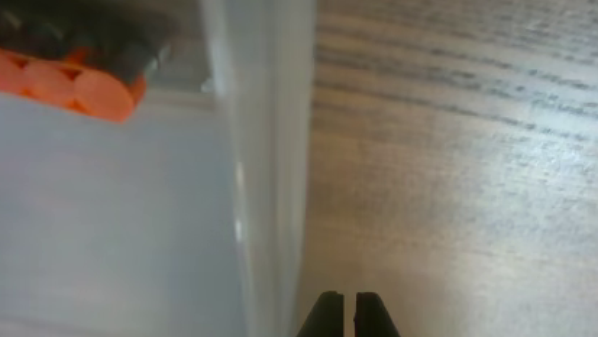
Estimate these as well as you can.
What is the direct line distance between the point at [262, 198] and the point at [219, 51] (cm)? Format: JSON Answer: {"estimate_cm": 7}
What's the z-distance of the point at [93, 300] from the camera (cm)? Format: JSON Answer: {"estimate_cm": 30}
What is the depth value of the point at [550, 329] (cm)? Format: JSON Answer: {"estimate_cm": 24}
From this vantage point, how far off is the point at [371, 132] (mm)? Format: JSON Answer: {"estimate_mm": 170}
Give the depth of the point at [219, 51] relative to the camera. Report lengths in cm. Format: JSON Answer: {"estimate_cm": 16}
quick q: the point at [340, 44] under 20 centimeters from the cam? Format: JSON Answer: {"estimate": true}
